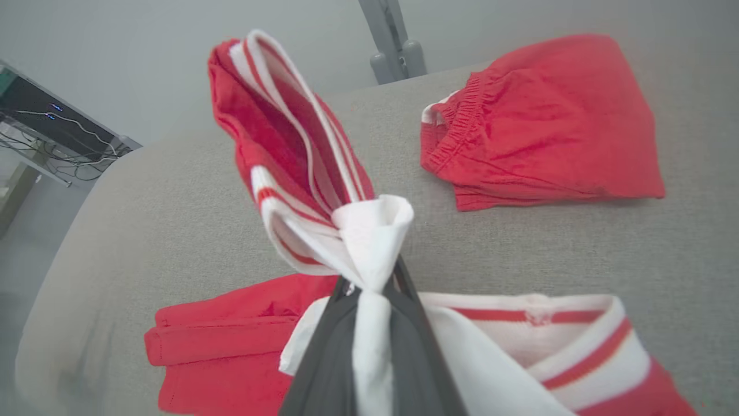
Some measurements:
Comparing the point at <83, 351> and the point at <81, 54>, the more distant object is the point at <81, 54>.
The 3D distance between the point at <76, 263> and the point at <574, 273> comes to sixty-nine centimetres.
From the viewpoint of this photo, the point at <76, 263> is forty-seven centimetres away.
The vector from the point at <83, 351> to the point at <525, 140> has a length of sixty centimetres.
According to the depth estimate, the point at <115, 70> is sixty-seven centimetres from the camera.
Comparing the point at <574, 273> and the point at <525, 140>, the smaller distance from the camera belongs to the point at <574, 273>.
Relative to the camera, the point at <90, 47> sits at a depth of sixty-two centimetres.
